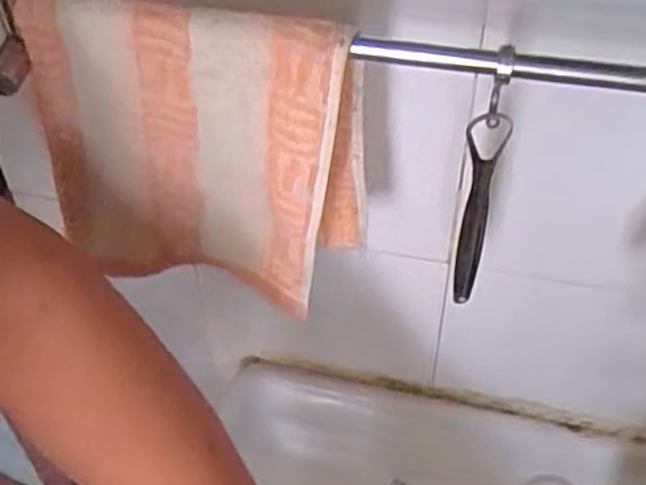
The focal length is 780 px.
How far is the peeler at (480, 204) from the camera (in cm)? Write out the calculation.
Edges: (500, 112), (453, 300)
True span: about 10.6 cm
Span in pixels = sqrt((500 - 453)^2 + (300 - 112)^2) = 194 px
Depth = focal length * true span / span in pixels = 780 * 10.6 / 194 = 42.6 cm
